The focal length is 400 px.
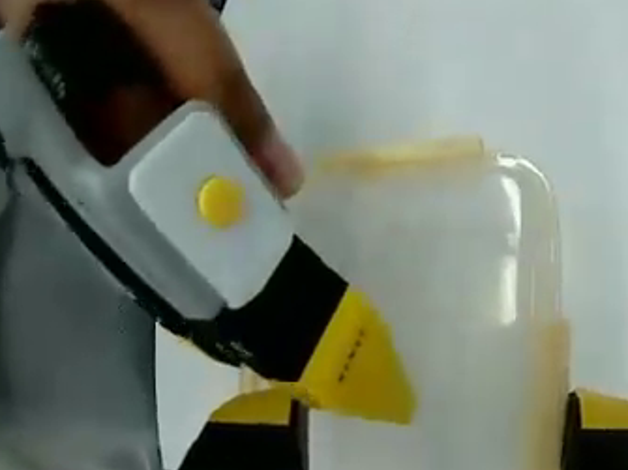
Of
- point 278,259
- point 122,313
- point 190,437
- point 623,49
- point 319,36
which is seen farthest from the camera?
point 122,313

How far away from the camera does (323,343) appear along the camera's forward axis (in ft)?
0.267

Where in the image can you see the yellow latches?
[540, 362]

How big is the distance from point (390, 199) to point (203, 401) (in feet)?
0.625

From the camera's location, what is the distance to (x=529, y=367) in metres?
0.158

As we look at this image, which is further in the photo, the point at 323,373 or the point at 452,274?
the point at 452,274

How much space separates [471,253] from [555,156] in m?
0.069

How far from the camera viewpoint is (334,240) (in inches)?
9.05

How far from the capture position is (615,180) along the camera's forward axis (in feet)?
0.504

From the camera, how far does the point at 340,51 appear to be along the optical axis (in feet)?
0.886

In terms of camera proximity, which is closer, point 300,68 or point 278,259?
point 278,259

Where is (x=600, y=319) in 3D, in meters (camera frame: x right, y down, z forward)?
(0.129, 0.043, 0.145)

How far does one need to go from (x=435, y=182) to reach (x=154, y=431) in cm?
29.2

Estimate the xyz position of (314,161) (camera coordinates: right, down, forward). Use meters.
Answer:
(-0.001, -0.047, 0.253)

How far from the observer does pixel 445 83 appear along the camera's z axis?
0.716 ft

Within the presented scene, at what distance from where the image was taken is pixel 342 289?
3.35 inches

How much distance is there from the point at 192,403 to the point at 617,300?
0.276 m

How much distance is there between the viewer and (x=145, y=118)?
72 mm
